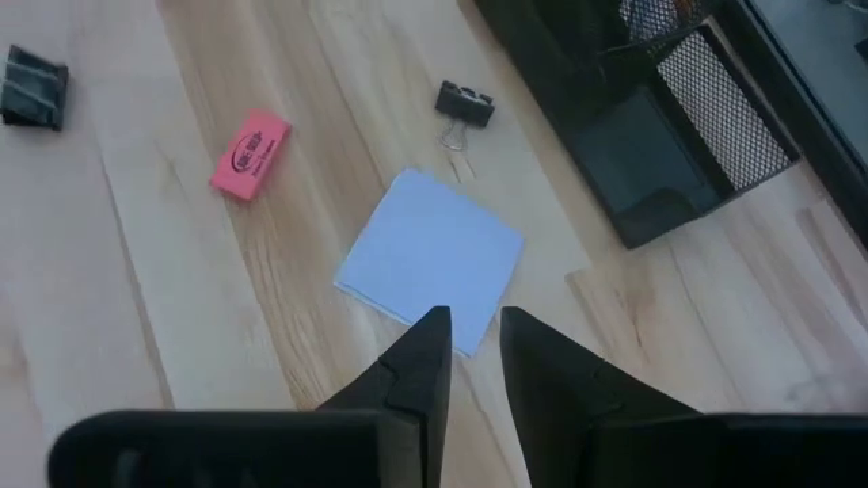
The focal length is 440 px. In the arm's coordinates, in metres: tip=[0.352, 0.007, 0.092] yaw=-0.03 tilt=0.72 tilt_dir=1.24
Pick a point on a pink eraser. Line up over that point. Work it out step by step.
Pink eraser: at (248, 157)
Spot straight below the gripper: (397, 353)
Gap right in the image: about -0.078 m
Gap up in the image: about 0.090 m
Image right, in the arm's axes = (cos(yaw), sin(yaw)) = (cos(-0.03), sin(-0.03)) = (1.000, -0.030)
Image up, in the arm's axes = (-sin(yaw), cos(yaw)) = (0.030, 1.000)
Move = gap right * image right + gap up * image up = -0.078 * (1.000, -0.030) + 0.090 * (0.030, 1.000) = (-0.075, 0.092) m
Goal = tip + move = (0.352, 0.007) + (-0.075, 0.092) = (0.277, 0.099) m
Distance to move = sqrt((-0.075)^2 + 0.092^2) = 0.119 m
Lined up to begin with (within 0.02 m)? 0.119 >= 0.02, so no
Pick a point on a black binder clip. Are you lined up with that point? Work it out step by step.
Black binder clip: at (37, 79)
Spot straight below the gripper: (397, 353)
Gap right in the image: about -0.168 m
Gap up in the image: about 0.114 m
Image right, in the arm's axes = (cos(yaw), sin(yaw)) = (cos(-0.03), sin(-0.03)) = (1.000, -0.030)
Image up, in the arm's axes = (-sin(yaw), cos(yaw)) = (0.030, 1.000)
Move = gap right * image right + gap up * image up = -0.168 * (1.000, -0.030) + 0.114 * (0.030, 1.000) = (-0.165, 0.119) m
Goal = tip + move = (0.352, 0.007) + (-0.165, 0.119) = (0.187, 0.126) m
Distance to move = sqrt((-0.165)^2 + 0.119^2) = 0.203 m
Lined up (within 0.02 m)? 0.203 >= 0.02, so no
